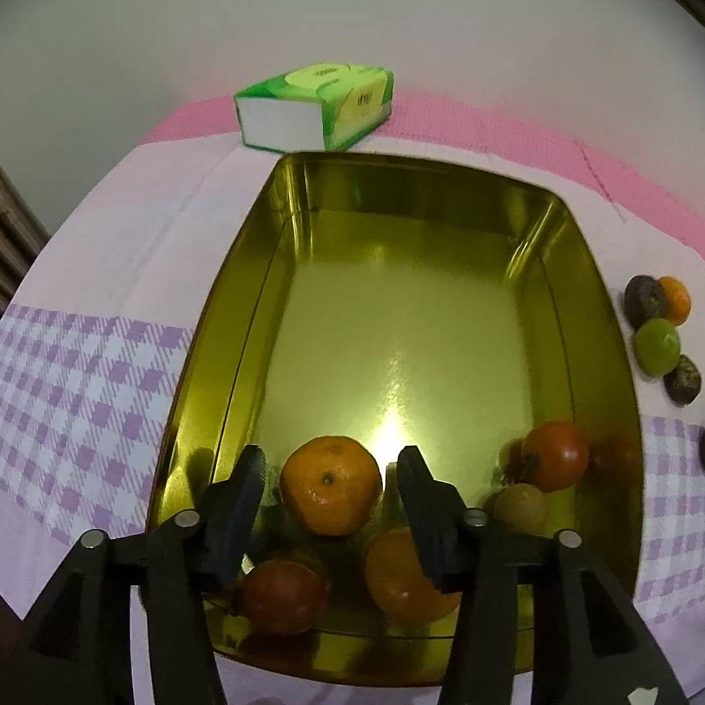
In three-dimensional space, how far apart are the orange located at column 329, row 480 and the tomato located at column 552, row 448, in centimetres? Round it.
9 centimetres.
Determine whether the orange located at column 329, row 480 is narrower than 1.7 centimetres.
No.
